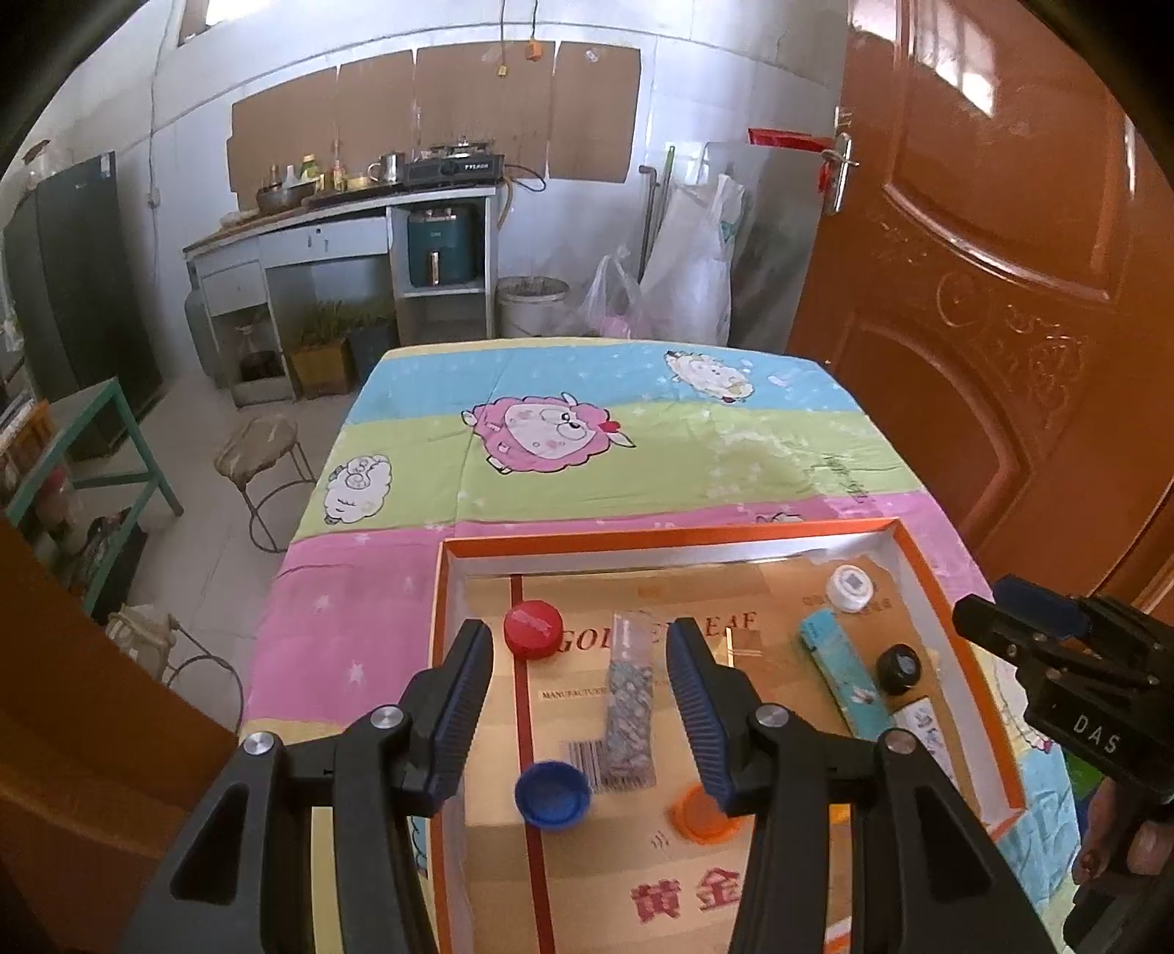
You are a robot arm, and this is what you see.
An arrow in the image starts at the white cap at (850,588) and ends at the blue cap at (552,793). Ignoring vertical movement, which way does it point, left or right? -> left
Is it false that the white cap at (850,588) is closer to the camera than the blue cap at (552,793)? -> yes
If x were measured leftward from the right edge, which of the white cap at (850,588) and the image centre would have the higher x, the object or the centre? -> the centre
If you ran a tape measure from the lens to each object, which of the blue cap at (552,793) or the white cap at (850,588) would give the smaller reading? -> the blue cap
